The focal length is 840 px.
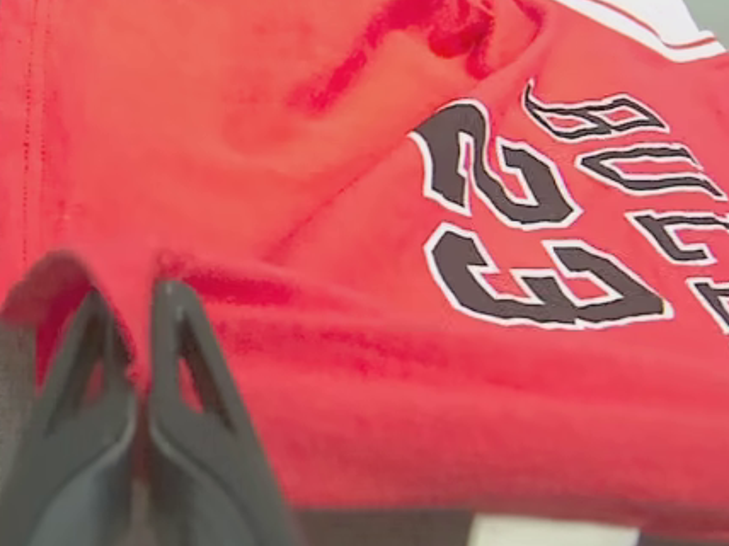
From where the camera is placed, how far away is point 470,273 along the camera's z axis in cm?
27.7

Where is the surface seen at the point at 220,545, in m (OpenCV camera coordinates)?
(-0.012, 0.023, 0.069)

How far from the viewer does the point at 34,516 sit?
65mm

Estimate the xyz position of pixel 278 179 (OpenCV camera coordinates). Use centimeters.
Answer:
(-2.6, -2.9, 26.2)

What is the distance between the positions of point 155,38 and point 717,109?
294 millimetres

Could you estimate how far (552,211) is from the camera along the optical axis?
0.323m

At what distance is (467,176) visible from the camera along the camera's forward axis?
299 millimetres

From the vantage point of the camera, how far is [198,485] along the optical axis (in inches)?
2.88

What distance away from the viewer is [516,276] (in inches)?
11.33

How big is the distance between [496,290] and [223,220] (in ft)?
0.291

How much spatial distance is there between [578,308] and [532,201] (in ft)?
0.160

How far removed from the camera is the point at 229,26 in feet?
0.966

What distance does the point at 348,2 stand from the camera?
0.324 meters

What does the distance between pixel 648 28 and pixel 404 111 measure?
0.207 m

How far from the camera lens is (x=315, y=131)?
288 millimetres

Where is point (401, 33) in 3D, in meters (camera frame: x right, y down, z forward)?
(0.013, -0.094, 0.342)
